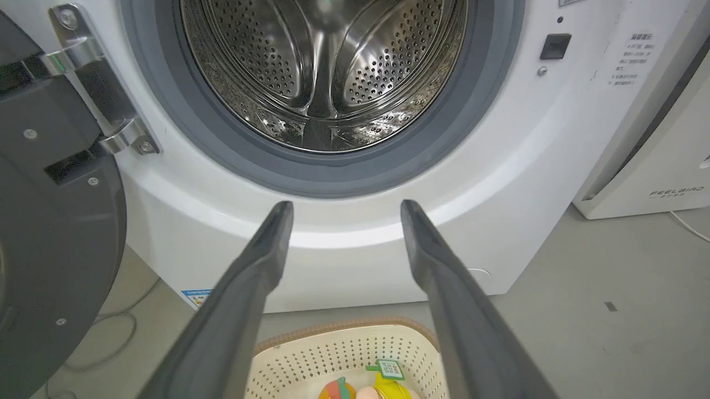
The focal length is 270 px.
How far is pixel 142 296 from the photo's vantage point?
61.4 centimetres

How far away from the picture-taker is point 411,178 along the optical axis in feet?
1.111

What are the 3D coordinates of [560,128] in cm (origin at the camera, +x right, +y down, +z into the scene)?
(21.9, -6.8, 27.8)

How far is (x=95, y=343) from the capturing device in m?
0.541

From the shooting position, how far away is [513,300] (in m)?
0.549

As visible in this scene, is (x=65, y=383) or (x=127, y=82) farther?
(x=65, y=383)

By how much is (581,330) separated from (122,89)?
784 mm

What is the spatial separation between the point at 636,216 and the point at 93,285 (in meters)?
1.100

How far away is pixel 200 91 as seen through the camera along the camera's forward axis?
0.304m

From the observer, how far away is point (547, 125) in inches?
11.31

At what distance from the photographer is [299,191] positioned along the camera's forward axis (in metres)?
0.346

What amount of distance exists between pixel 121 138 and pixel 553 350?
712 millimetres

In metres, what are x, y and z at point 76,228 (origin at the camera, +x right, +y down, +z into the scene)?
(-0.254, 0.033, 0.242)

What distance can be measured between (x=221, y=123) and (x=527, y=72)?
0.331 meters

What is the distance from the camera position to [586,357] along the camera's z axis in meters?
0.462

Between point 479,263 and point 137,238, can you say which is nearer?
point 137,238

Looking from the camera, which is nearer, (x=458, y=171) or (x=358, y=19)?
(x=458, y=171)

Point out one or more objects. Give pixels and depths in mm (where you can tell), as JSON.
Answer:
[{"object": "small soft burger-shaped toy", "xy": [365, 390]}, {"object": "large white front-loader", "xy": [166, 210], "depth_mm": 329}]
